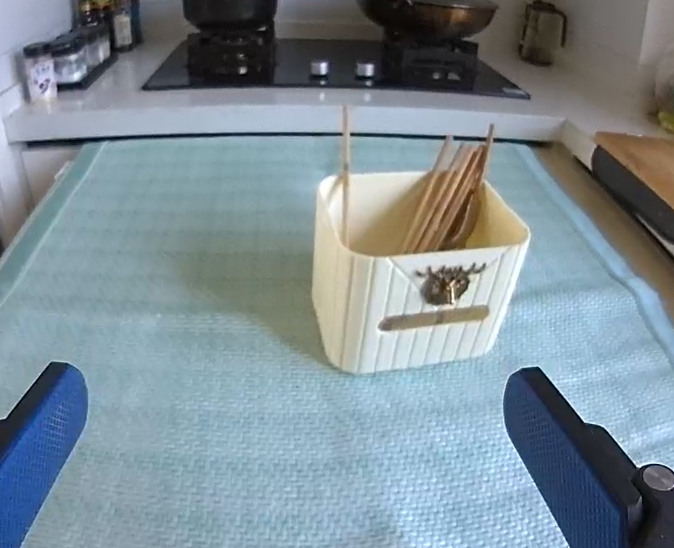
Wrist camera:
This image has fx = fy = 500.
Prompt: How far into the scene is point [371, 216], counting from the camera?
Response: Roughly 46.3 centimetres

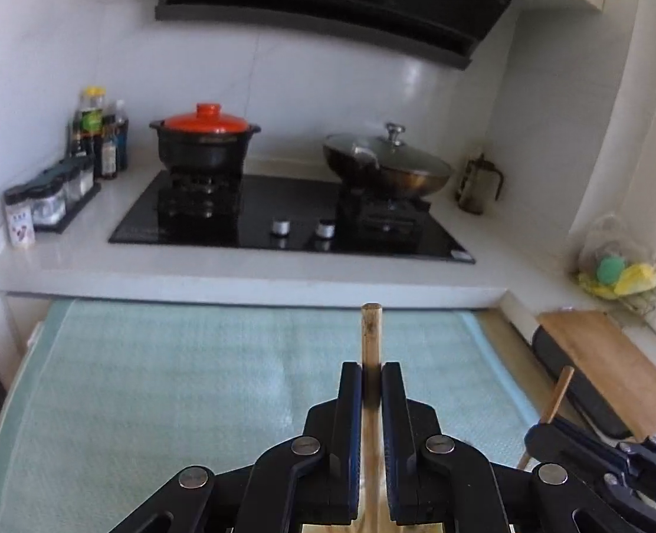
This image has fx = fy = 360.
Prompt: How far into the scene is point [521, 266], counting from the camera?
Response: Roughly 79.3 centimetres

